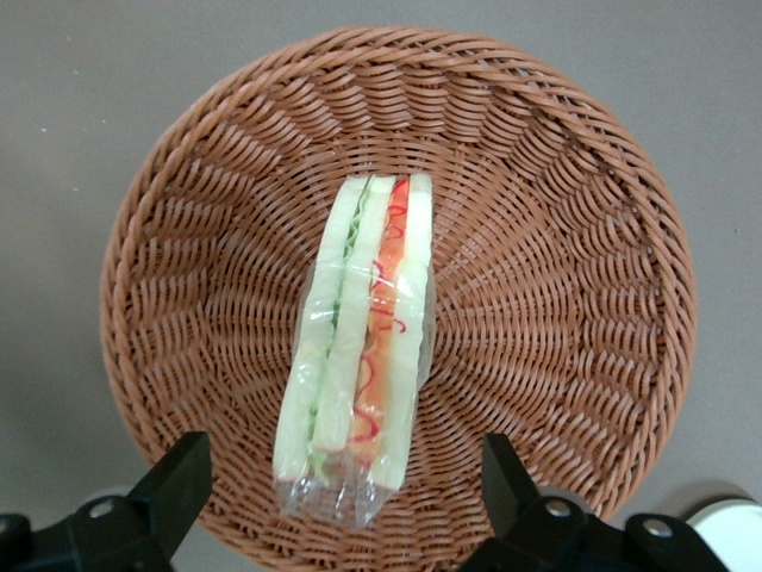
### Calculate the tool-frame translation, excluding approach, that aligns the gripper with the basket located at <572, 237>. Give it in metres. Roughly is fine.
0.12 to the right and 0.07 up

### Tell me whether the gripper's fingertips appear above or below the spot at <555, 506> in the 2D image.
above

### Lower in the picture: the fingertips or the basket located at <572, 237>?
the fingertips

